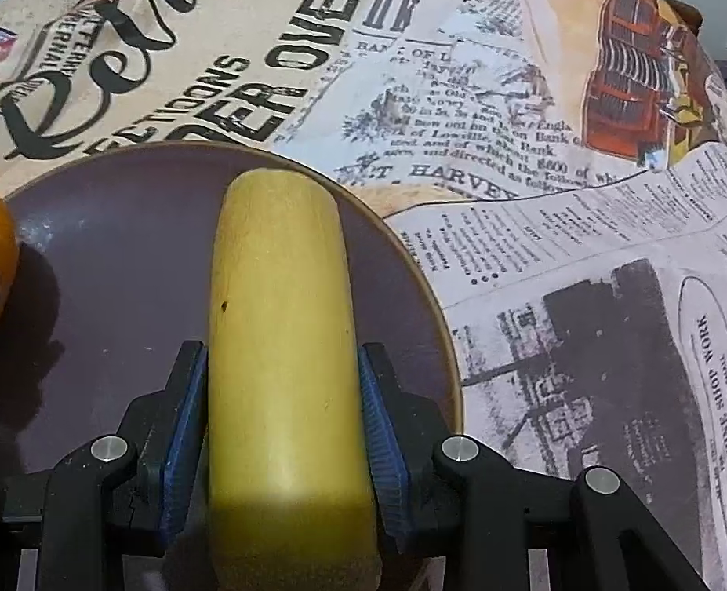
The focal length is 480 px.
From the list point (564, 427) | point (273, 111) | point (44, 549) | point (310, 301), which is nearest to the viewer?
point (44, 549)

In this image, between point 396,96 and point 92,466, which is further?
point 396,96

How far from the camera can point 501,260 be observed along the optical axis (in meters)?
0.161

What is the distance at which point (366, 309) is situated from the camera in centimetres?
13.7

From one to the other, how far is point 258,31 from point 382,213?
201 mm

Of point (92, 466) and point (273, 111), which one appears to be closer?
point (92, 466)

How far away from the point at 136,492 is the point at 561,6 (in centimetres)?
40.3

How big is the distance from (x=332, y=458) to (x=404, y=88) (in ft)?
0.723

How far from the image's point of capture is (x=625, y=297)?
6.10 inches

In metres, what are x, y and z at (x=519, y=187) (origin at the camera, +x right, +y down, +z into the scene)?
(0.069, -0.044, 0.200)

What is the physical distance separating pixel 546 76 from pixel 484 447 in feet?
0.819

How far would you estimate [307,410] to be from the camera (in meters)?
0.095

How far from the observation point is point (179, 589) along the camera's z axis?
0.102 meters

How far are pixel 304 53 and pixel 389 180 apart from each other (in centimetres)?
14.2

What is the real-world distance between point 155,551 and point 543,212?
0.581 ft

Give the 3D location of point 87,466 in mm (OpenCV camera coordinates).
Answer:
(-44, 30, 68)

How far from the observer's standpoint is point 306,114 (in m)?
0.243

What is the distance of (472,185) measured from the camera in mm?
192

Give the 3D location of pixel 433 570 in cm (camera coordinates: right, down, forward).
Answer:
(2.1, 7.2, 11.2)

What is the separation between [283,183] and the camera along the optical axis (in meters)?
0.129

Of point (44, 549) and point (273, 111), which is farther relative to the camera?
point (273, 111)

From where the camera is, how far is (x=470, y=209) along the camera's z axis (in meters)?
0.181

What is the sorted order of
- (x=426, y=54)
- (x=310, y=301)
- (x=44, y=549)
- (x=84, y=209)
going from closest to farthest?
(x=44, y=549) < (x=310, y=301) < (x=84, y=209) < (x=426, y=54)
